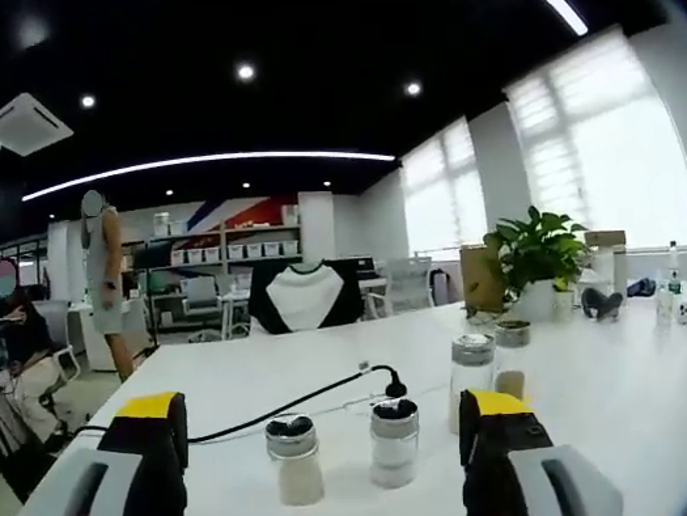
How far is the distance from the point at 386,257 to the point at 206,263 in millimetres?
3388

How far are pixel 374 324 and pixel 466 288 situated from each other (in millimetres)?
420

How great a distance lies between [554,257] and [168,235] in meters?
5.383

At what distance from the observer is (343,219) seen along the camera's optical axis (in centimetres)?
572.4

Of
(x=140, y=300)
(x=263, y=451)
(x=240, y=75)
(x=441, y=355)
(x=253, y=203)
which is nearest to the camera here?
(x=263, y=451)

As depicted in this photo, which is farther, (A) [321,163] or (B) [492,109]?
(A) [321,163]

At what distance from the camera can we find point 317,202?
5.497 meters

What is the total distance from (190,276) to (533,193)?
5.339 metres

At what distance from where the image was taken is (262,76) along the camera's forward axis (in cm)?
233.6

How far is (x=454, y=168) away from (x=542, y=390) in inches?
135.96

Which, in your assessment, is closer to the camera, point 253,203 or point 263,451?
point 263,451

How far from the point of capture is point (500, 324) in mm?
345

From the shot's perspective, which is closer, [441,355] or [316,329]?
[441,355]

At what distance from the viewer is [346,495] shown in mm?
194

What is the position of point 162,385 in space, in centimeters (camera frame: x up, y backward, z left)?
(-27.1, -44.9, 38.6)

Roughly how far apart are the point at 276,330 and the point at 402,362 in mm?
622

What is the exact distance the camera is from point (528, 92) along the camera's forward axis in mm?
1923

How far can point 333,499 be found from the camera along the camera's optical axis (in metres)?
0.189

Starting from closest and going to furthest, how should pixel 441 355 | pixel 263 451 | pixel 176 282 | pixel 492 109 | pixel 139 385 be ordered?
1. pixel 263 451
2. pixel 139 385
3. pixel 441 355
4. pixel 492 109
5. pixel 176 282

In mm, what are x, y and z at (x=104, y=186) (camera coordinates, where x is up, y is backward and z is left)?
(1423, -3506, 4370)

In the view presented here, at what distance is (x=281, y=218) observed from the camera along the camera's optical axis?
5.290 meters

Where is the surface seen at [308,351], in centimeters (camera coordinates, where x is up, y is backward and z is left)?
(-25.8, -72.4, 9.6)

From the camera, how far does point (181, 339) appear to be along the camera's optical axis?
3585 millimetres
